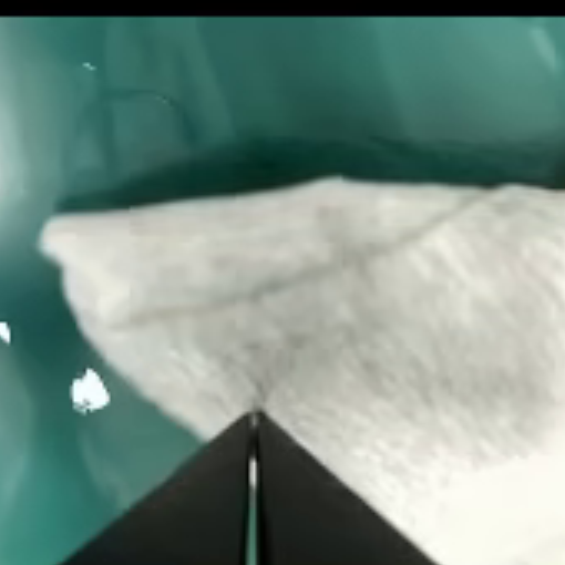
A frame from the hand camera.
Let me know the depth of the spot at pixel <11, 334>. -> 7.1 inches
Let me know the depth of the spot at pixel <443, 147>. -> 7.8 inches
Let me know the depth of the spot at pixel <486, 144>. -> 7.9 inches
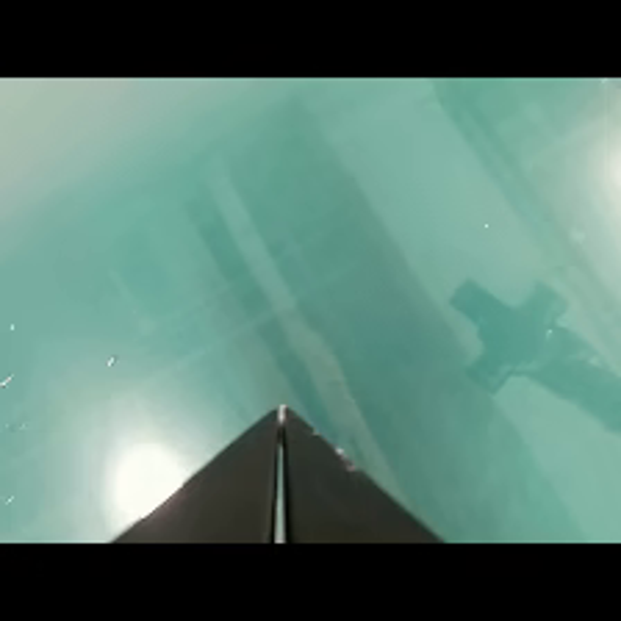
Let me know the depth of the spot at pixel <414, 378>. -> 17.8 inches
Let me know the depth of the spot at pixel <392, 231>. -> 19.0 inches
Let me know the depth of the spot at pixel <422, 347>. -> 18.0 inches
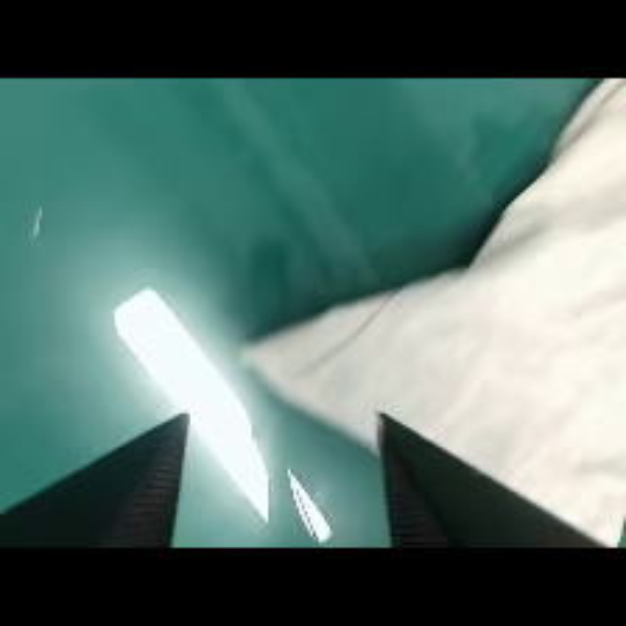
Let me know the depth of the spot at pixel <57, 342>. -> 14.2 inches
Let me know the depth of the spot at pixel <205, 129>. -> 14.2 inches
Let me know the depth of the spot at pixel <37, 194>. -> 14.2 inches
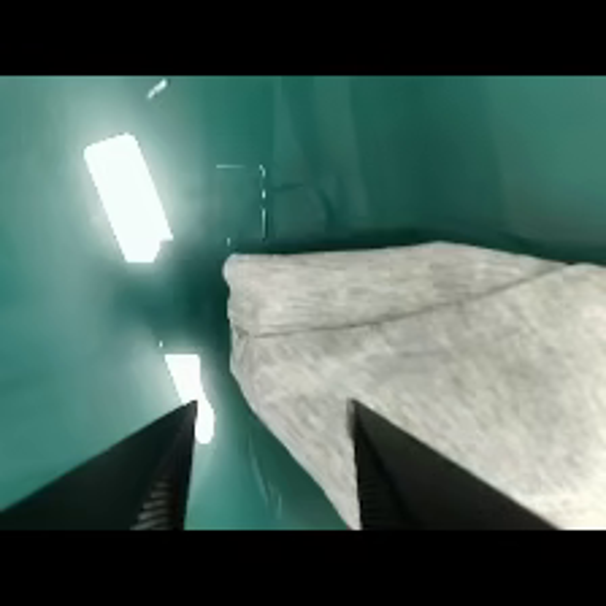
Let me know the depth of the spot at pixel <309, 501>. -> 8.6 inches
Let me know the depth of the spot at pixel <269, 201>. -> 7.6 inches
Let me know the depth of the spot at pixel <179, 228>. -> 7.7 inches
